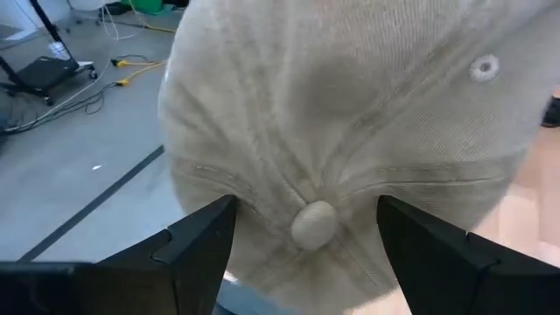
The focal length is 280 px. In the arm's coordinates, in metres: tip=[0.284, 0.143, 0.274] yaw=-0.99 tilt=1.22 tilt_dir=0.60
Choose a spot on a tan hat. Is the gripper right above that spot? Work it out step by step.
Tan hat: at (341, 101)
Where the gripper would land: (308, 211)
Gap right in the image ≈ 0.014 m
Gap up in the image ≈ 0.017 m
Image right, in the arm's axes = (cos(yaw), sin(yaw)) = (cos(-0.99), sin(-0.99)) = (0.549, -0.836)
Image up, in the arm's axes = (-sin(yaw), cos(yaw)) = (0.836, 0.549)
Move = gap right × image right + gap up × image up = 0.014 × (0.549, -0.836) + 0.017 × (0.836, 0.549) = (0.022, -0.002) m
Target = tip + move = (0.284, 0.143) + (0.022, -0.002) = (0.306, 0.141) m
Length of the move = √(0.022² + (-0.002)²) = 0.022 m
Lined up (within 0.02 m)? 0.022 ≥ 0.02, so no
